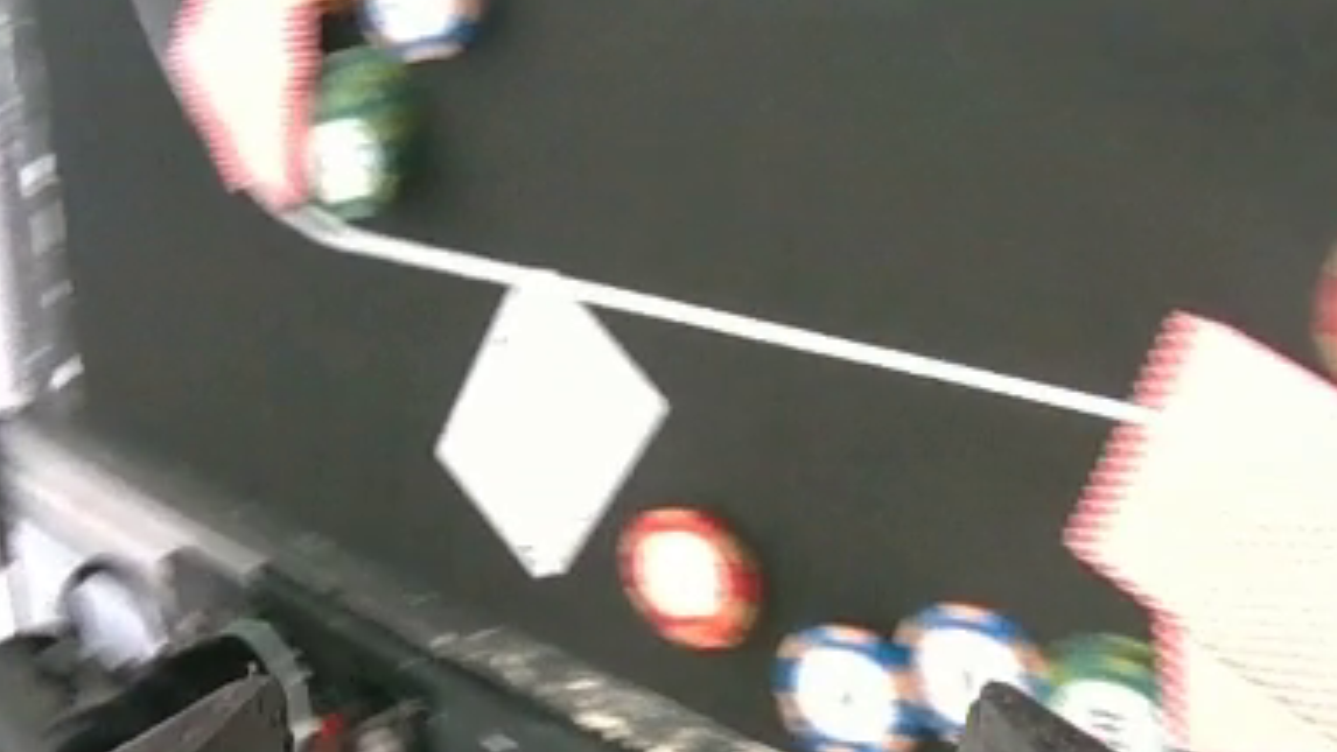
> Is the red chip at [687, 571]'s width under 12 centimetres? Write 1 for yes and 0 for no.
1
> Depth estimate for the red chip at [687, 571], please. Answer in a sentence.
I'd estimate 40.8 centimetres.
